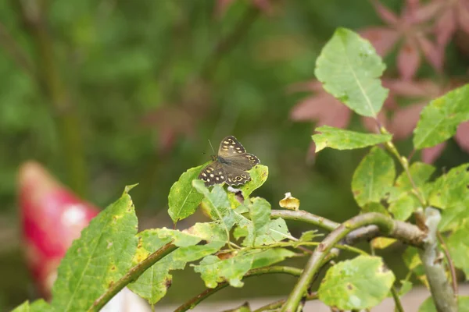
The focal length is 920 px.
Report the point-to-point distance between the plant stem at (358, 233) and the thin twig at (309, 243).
58 mm

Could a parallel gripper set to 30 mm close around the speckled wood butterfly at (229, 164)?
nope

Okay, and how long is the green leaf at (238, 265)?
69 mm

